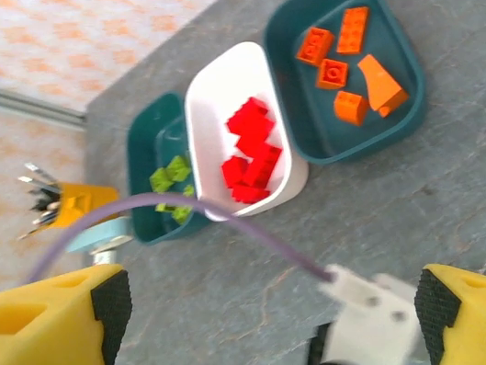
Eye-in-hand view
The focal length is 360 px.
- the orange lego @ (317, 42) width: 0.037 m
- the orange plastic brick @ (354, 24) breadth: 0.034 m
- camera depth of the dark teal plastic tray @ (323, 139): 0.480 m
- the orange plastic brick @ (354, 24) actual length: 0.065 m
